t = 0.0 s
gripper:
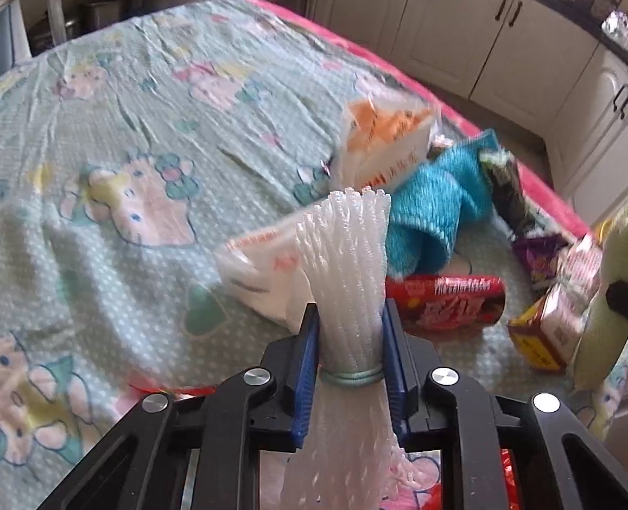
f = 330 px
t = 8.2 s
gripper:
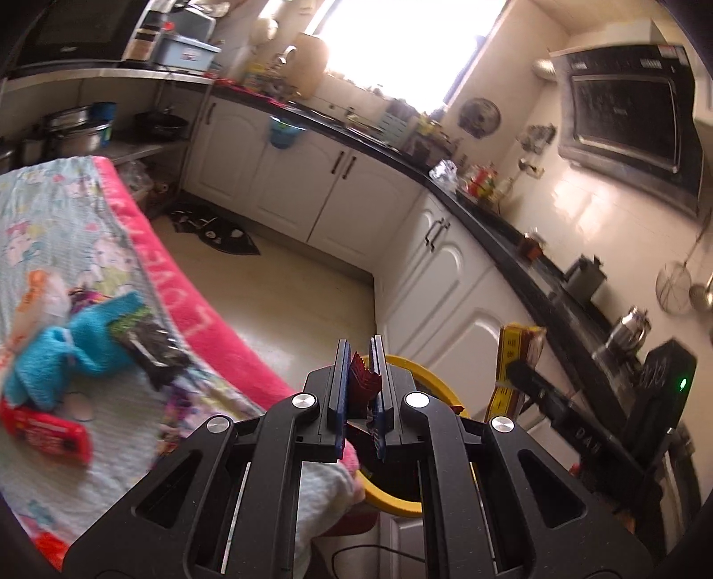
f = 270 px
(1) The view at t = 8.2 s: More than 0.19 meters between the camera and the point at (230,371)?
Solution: yes
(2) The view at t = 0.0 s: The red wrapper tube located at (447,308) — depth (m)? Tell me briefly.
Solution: About 0.175 meters from the camera.
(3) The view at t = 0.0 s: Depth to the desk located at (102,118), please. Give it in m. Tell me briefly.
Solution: 0.258 meters.
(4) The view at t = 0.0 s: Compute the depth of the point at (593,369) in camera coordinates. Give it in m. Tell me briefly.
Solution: Roughly 0.150 meters.
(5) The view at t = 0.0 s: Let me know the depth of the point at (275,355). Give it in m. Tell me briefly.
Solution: Close to 0.094 meters.
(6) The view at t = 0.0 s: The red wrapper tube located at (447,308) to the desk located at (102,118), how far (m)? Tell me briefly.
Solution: Around 0.335 meters.
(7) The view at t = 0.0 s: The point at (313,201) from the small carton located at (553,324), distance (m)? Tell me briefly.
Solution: Roughly 0.181 meters.
